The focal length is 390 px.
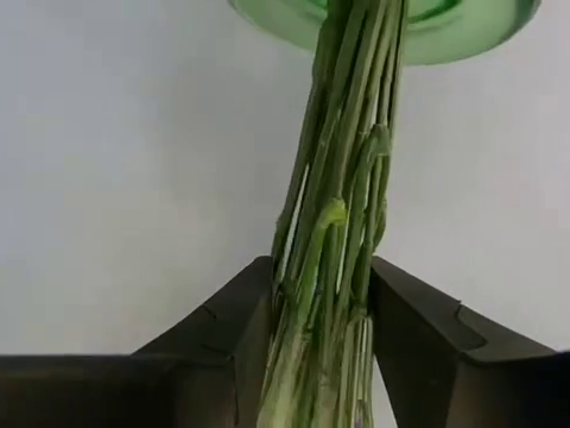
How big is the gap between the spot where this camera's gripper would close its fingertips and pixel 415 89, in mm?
91

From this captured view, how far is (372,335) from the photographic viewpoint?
3.86 inches

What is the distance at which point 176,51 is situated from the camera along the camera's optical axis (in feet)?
0.501

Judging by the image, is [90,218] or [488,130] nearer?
[488,130]

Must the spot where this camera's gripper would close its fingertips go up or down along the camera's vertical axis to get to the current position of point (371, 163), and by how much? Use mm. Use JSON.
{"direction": "up", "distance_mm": 30}

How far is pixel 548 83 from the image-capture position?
151 millimetres

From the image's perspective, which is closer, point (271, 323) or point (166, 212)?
point (271, 323)

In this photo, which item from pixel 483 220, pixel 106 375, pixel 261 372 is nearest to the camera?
pixel 106 375

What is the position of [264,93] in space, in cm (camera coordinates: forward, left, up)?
(15.8, 0.8, 4.9)

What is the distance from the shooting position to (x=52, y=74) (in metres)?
0.158

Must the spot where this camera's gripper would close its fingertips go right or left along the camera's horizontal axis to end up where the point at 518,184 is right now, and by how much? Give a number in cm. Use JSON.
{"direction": "right", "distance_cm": 9.1}

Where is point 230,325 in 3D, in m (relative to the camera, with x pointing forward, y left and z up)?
(0.067, 0.009, -0.019)

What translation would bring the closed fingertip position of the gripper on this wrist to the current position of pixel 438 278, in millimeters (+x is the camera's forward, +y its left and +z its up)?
(82, -64, -14)

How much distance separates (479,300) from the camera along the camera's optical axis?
7.67 inches

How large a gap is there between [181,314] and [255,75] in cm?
13.1

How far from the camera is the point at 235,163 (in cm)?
17.1

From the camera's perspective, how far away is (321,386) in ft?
0.317

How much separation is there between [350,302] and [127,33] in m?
0.133

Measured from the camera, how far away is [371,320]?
0.318 ft

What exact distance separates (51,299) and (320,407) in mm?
176

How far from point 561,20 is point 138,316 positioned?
235 mm

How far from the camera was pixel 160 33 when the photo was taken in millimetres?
150

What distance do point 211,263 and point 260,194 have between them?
0.148 feet

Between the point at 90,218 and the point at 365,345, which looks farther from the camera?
the point at 90,218

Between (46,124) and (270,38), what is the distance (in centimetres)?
10.3

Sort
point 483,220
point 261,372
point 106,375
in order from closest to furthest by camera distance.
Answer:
point 106,375, point 261,372, point 483,220

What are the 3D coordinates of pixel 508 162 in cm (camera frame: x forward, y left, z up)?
(16.5, -9.7, 2.2)
